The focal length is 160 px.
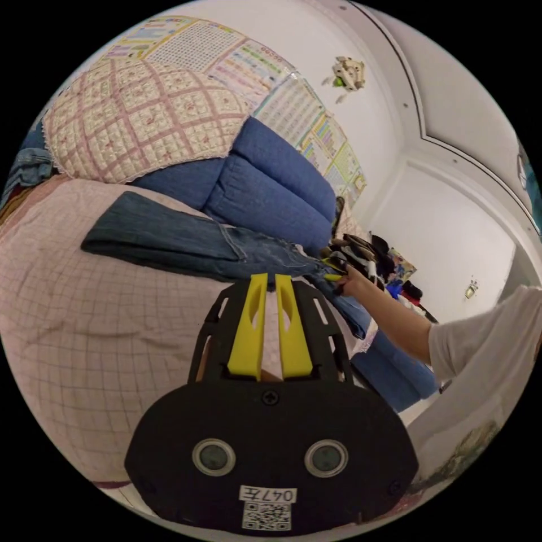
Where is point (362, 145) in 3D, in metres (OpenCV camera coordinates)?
(1.431, -2.108, 1.805)

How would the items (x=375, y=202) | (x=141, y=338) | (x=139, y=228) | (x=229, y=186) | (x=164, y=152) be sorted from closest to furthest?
(x=141, y=338) < (x=139, y=228) < (x=164, y=152) < (x=229, y=186) < (x=375, y=202)

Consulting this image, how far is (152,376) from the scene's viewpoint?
0.18m

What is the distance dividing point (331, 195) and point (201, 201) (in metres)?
1.50

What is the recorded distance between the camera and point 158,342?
23.7 cm

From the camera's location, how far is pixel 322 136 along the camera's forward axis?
1.51 meters

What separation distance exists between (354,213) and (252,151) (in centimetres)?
280.7

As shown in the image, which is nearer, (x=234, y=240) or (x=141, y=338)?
(x=141, y=338)

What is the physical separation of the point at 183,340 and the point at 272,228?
114.1 cm

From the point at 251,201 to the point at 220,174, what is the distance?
28.7 cm

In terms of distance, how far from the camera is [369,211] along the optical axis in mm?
3169

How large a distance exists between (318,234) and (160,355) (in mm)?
1782

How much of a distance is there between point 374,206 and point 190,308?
4.13 m

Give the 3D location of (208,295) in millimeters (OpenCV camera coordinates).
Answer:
(-182, 53, 421)

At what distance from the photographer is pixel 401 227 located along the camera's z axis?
9.357 ft

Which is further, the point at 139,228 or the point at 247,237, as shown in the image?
the point at 247,237

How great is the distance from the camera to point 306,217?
150.7 centimetres

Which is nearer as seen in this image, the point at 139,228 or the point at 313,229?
the point at 139,228

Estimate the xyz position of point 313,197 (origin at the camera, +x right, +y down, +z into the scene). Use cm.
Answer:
(41.4, -81.9, 149.7)

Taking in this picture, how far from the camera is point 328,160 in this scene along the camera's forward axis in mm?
1839

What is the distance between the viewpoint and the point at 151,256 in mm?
365

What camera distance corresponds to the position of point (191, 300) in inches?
14.58

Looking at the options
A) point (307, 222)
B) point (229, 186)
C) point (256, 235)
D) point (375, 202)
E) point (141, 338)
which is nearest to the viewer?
point (141, 338)
